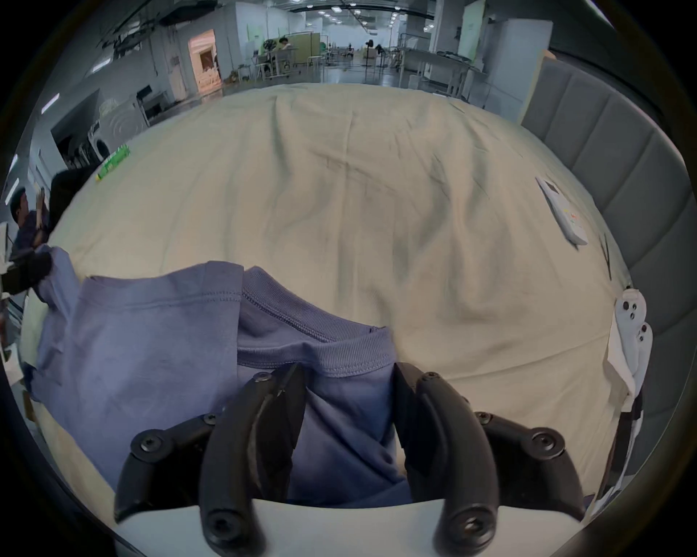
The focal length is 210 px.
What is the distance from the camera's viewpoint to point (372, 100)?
32.9 cm

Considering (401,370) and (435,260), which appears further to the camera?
(435,260)

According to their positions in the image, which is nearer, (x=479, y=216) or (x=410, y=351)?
(x=410, y=351)

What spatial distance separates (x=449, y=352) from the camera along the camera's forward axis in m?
0.11

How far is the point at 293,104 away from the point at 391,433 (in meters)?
0.51

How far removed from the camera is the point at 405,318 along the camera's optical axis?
11.9 centimetres

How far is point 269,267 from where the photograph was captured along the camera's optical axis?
0.430ft

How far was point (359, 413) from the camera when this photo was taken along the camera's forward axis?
9.0 centimetres

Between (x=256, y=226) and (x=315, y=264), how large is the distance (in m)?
0.06

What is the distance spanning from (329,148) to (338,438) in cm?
26.2

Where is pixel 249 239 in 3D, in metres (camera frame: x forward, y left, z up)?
(0.141, 0.075, 0.029)

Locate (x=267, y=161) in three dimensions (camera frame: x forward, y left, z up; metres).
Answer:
(0.193, 0.090, 0.129)

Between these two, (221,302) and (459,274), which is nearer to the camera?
(221,302)

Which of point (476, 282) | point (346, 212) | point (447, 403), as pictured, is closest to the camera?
point (447, 403)

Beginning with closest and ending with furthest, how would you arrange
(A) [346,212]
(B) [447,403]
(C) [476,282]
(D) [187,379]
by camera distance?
(B) [447,403]
(D) [187,379]
(C) [476,282]
(A) [346,212]

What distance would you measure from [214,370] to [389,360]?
0.10 m

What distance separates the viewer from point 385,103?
1.053 ft

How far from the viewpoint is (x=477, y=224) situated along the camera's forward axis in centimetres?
15.8

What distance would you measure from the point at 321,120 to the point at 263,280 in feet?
0.93

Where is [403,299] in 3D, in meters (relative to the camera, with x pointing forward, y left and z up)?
(0.124, -0.034, -0.013)

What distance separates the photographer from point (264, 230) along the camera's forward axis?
0.478 feet

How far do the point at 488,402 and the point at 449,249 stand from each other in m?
0.11

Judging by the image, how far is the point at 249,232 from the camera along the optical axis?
145mm
